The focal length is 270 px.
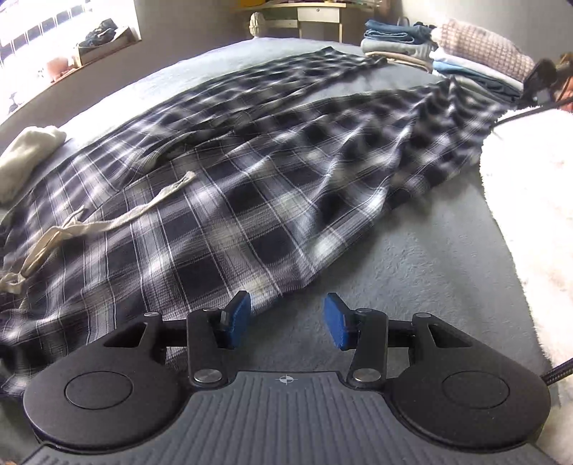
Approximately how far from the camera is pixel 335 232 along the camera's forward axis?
0.21m

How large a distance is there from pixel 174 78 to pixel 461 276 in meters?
0.75

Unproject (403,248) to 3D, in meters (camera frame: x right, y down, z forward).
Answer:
(0.091, 0.010, 0.197)

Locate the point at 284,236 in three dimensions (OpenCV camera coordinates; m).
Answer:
(-0.002, 0.000, 0.210)

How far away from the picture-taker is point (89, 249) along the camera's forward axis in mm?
211

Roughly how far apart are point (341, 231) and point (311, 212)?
1.25 inches

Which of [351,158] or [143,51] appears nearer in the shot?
[351,158]

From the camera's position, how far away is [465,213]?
217 mm

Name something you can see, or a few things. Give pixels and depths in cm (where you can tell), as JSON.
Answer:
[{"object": "grey bed cover", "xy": [411, 271], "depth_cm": 18.3}, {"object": "desk", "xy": [307, 14], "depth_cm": 114.0}, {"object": "white fluffy blanket", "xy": [529, 214]}, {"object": "cream drawstring", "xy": [107, 225], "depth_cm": 22.6}]

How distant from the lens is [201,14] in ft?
3.84

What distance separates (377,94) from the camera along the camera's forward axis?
37.6 cm

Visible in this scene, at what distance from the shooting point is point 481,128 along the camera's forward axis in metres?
0.33

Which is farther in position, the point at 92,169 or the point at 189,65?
the point at 189,65

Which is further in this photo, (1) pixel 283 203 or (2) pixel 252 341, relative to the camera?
(1) pixel 283 203

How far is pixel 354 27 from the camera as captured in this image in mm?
1164

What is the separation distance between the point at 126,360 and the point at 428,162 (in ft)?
1.02

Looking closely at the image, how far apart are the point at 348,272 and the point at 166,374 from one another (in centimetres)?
15.1

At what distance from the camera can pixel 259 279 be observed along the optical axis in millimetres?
187
